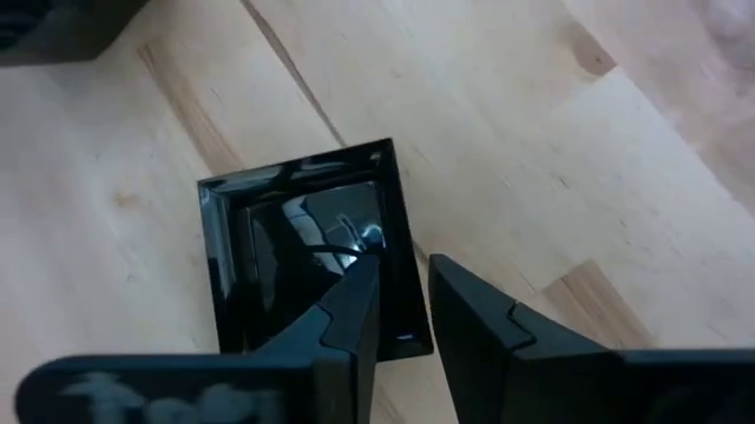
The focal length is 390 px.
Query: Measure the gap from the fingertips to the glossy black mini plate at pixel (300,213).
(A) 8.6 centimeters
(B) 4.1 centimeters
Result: B
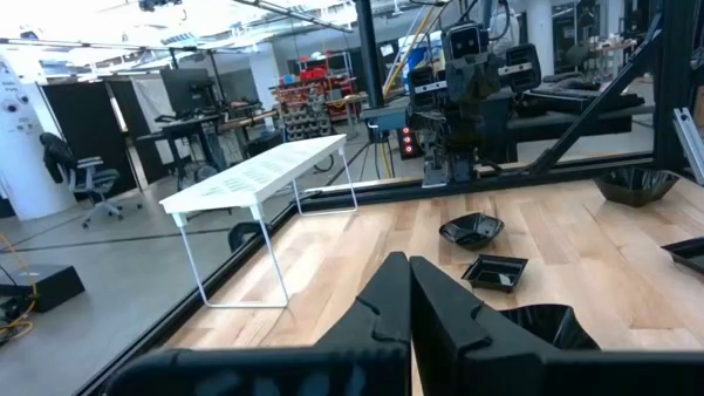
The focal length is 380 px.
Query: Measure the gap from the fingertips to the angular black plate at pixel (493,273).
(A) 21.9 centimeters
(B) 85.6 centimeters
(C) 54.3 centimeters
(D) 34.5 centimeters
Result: D
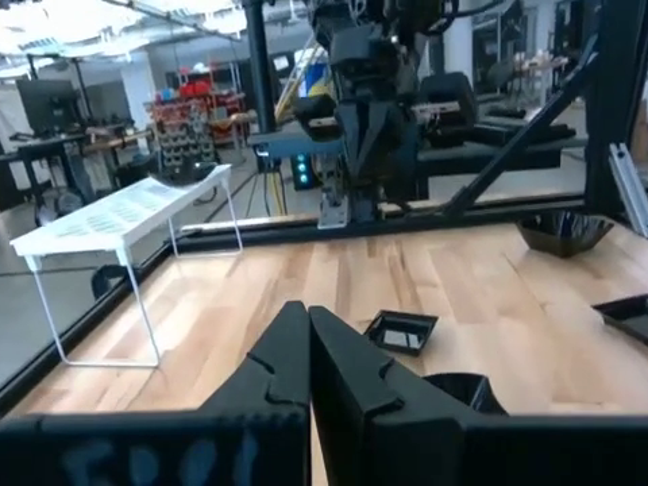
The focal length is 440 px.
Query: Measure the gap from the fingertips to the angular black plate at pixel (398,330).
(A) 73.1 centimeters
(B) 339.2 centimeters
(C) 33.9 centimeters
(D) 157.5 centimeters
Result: C
